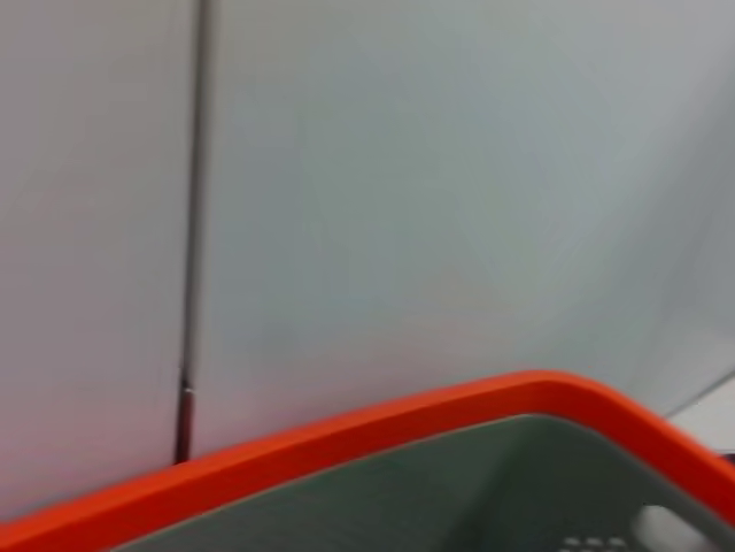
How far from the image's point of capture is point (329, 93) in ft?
0.799

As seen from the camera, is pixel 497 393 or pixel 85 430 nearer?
pixel 85 430

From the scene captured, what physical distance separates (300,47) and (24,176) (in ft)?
0.304

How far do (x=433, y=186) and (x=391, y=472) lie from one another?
136mm

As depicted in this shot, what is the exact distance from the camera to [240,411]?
293 millimetres

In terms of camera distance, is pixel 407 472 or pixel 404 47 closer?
pixel 404 47

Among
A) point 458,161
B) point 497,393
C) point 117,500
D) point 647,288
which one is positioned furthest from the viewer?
point 647,288

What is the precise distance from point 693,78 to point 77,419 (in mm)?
358

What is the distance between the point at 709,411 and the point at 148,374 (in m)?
0.611

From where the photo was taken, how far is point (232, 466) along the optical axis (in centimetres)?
27.4

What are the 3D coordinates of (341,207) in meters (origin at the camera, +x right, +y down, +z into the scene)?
(-0.007, -0.029, 0.273)

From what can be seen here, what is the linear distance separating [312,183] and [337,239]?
30mm

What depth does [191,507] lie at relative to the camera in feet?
0.889

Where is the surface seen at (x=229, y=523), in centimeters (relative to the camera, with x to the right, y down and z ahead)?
(-5.3, 9.9, 28.8)

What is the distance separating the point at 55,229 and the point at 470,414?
0.215m

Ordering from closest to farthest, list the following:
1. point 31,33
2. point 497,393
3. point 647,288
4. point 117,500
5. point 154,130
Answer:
point 31,33
point 154,130
point 117,500
point 497,393
point 647,288

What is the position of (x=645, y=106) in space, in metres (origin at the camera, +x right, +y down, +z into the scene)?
(0.152, -0.093, 0.376)

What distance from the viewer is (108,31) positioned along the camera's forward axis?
7.64 inches

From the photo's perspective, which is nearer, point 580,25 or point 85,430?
point 85,430

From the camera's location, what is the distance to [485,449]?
0.365m

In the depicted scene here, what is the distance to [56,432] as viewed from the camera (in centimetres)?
24.8

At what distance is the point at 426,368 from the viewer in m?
0.364

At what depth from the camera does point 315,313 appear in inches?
11.49
